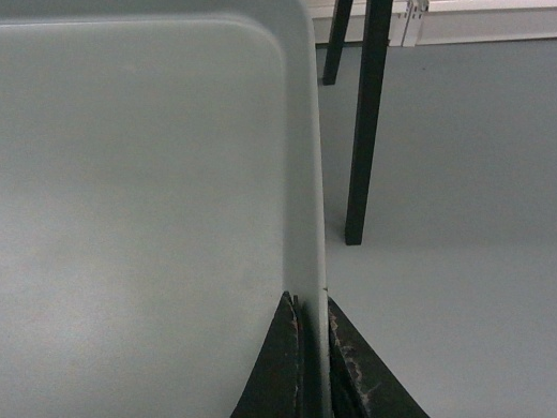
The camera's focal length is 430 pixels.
Question: What distance separates the spot at pixel x=221, y=158 from the camera? Roughly is fine.
Answer: It's roughly 5 inches from the lens.

Question: How far off is the spot at pixel x=196, y=107 from whoever took this picture? Roughly is fine.
Answer: The spot at pixel x=196, y=107 sits about 5 inches away.

Question: If you stretched a string from the spot at pixel x=134, y=188 straight to the spot at pixel x=214, y=132, how long would it be? Roughly is fine.
Answer: Somewhere around 1 inch.

Question: Assess if the spot at pixel x=290, y=292 is at a larger distance from the camera than the spot at pixel x=5, y=24. Write 1 for yes and 0 for no.
Answer: 0

Question: Say the depth of the spot at pixel x=214, y=132. Roughly is fine.
Answer: Somewhere near 5 inches.

Question: The spot at pixel x=221, y=106 is how far from the camera? Roughly is fine.
Answer: Approximately 5 inches.

Question: Estimate how far the spot at pixel x=5, y=24 lies from the spot at pixel x=221, y=106 in the physical scene. Roughly is fine.
Answer: Best guess: 3 inches.

